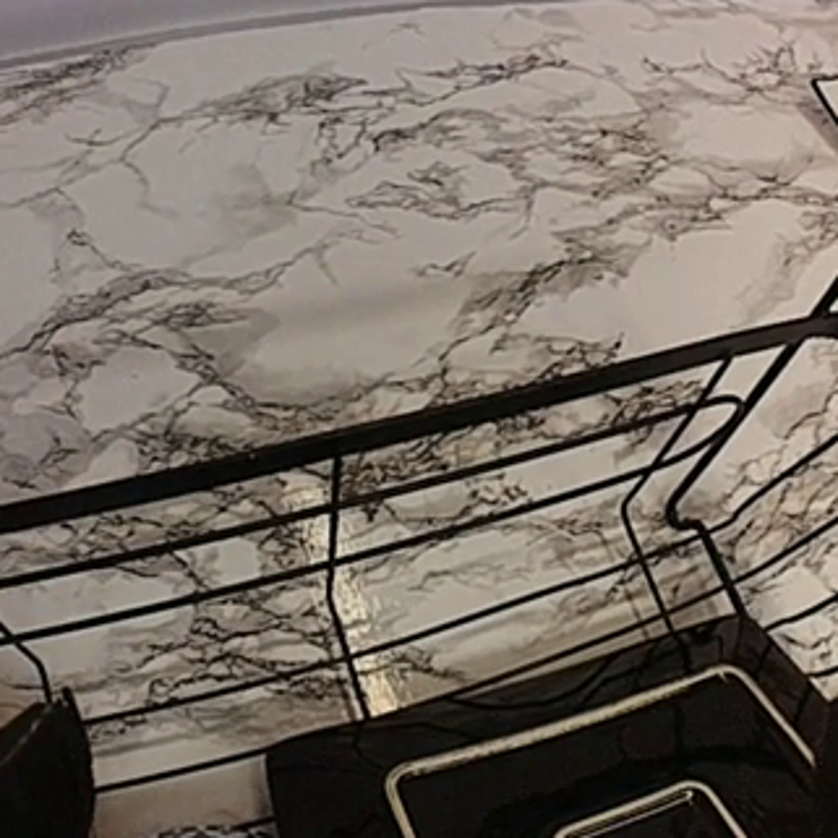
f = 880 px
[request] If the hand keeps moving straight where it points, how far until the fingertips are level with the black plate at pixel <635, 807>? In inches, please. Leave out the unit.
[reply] 3.8
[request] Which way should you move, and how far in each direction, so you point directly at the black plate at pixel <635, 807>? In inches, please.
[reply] right 2.4 / down 6.5
